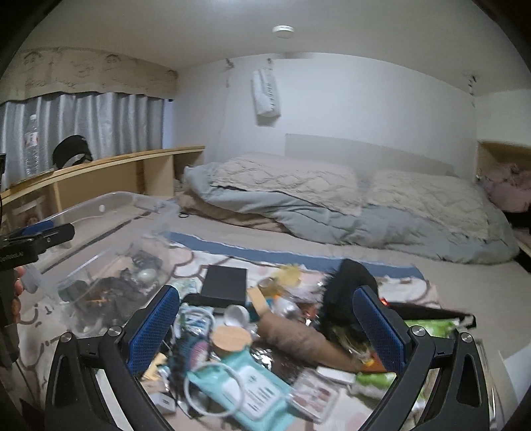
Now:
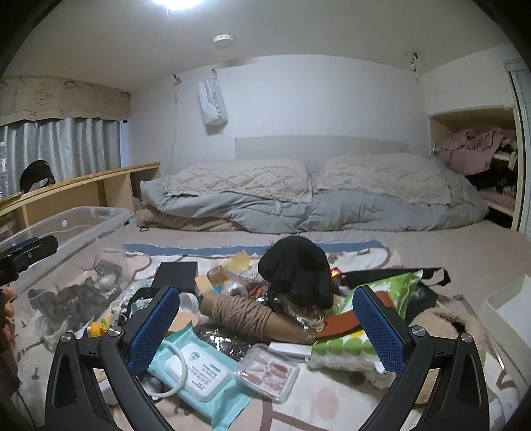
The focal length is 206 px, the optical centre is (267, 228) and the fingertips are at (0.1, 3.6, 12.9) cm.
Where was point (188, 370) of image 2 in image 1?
[245, 393]
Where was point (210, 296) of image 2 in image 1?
[268, 317]
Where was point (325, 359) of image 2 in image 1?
[366, 389]
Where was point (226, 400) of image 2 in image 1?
[274, 419]
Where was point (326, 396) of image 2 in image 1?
[358, 420]
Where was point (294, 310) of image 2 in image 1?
[347, 342]
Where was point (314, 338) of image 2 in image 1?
[361, 370]
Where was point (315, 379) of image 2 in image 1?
[352, 404]
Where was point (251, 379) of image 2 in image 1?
[299, 401]
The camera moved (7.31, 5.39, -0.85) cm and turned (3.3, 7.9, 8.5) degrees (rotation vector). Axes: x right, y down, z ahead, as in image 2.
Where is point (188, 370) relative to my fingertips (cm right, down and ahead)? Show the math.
Same point in image 1: (245, 393)
Lens distortion: too large to triangulate
Depth by eye: about 19.1 cm
Right of the camera: about -9.5 cm
Down from the camera: about 17.3 cm
From the fingertips = (right, down, depth) - fingertips = (-9.5, 17.3, 19.1) - (0.1, 3.6, 12.9) = (-9.6, 13.7, 6.2) cm
Would the fingertips close on that exact spot? no
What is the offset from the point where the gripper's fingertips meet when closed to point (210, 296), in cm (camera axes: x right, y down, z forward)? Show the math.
Same point in image 1: (268, 317)
Lens distortion: too large to triangulate
Depth by eye: about 30.2 cm
Right of the camera: about -9.0 cm
Down from the camera: about 10.7 cm
From the fingertips = (right, down, depth) - fingertips = (-9.0, 10.7, 30.2) - (0.1, 3.6, 12.9) = (-9.1, 7.1, 17.3) cm
Would the fingertips close on that exact spot? no
